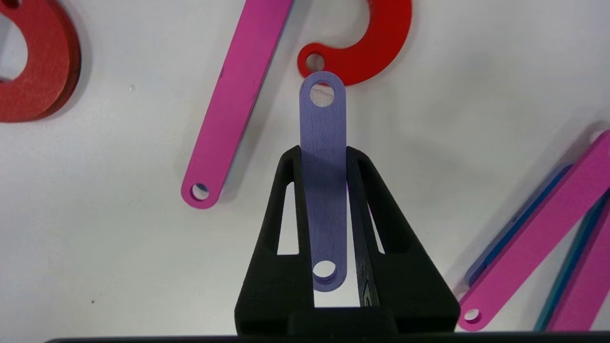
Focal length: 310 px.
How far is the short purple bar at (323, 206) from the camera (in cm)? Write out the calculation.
Actual size ≈ 8.9 cm
Endpoints: (322, 71), (324, 292)
Apparent size = √((324 - 322)² + (292 - 71)²) = 221 px
Distance = focal length × actual size / apparent size = 310 × 8.9 / 221 = 12.5 cm
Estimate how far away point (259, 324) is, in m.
0.07
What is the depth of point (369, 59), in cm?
14.8
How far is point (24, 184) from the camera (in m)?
0.17
